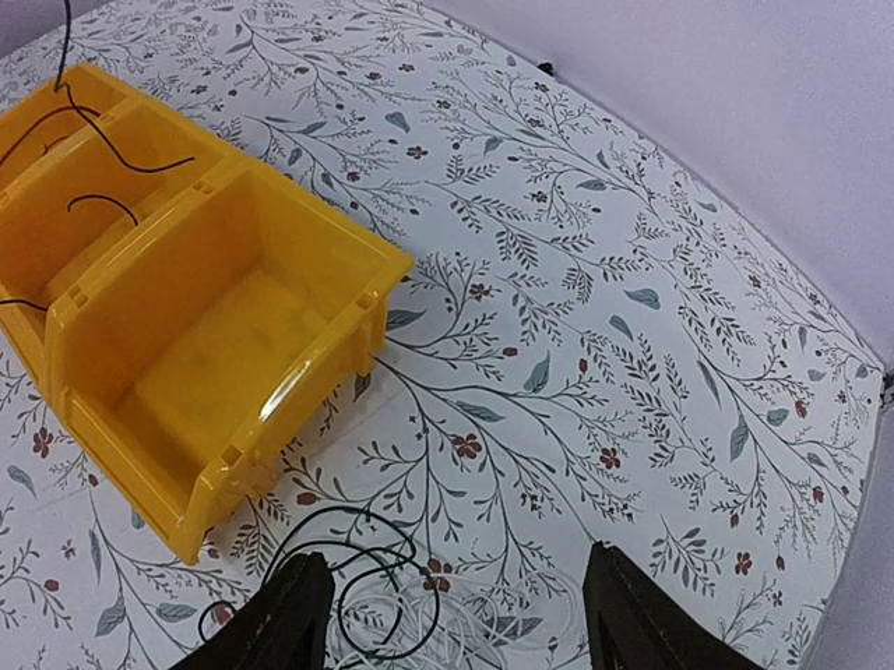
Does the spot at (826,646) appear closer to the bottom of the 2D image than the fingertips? Yes
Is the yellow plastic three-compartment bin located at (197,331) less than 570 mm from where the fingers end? Yes
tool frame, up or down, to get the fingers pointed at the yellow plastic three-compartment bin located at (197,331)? Down
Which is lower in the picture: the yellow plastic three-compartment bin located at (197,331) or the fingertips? The fingertips
